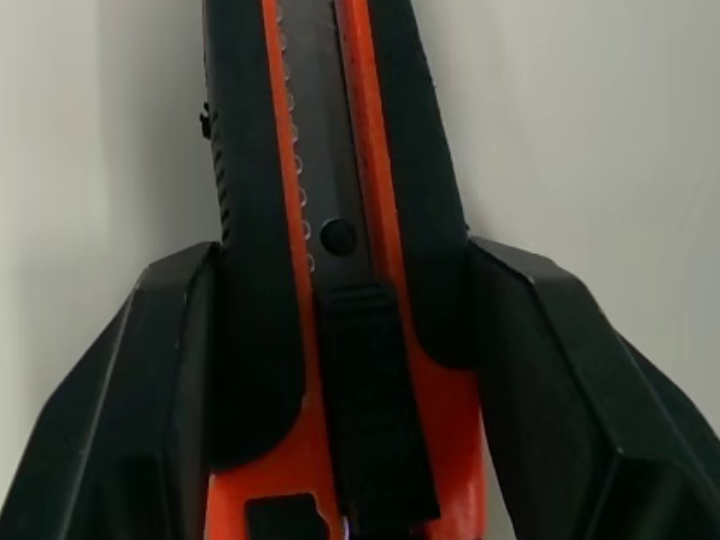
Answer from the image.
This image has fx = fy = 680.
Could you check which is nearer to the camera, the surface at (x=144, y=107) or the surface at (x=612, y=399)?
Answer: The surface at (x=612, y=399)
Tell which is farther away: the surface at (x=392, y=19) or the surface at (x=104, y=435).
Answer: The surface at (x=392, y=19)
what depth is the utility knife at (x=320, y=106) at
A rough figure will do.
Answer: Roughly 10 centimetres
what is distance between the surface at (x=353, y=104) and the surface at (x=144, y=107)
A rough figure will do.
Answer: Roughly 3 centimetres
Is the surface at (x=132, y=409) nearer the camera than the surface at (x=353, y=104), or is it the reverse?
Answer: The surface at (x=132, y=409)
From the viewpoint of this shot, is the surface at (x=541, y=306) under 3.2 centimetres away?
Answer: Nope
